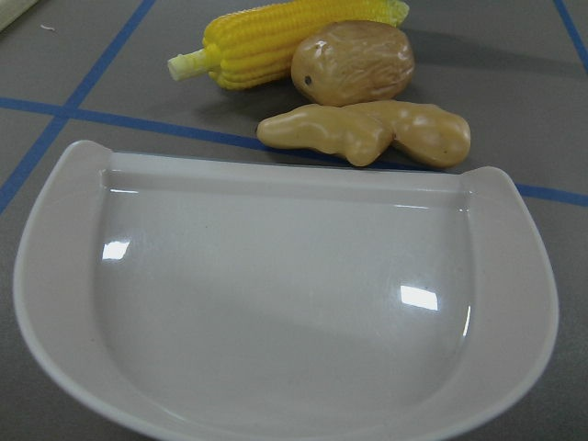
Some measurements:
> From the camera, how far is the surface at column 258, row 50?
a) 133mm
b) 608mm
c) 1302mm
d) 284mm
d)
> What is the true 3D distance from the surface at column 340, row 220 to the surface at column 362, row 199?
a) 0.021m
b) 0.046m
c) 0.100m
a)
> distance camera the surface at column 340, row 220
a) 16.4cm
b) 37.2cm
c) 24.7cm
c)
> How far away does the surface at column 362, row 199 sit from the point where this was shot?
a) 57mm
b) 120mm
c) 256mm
c)
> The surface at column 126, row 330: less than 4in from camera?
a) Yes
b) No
b)
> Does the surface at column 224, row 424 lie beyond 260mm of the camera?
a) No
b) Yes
a)
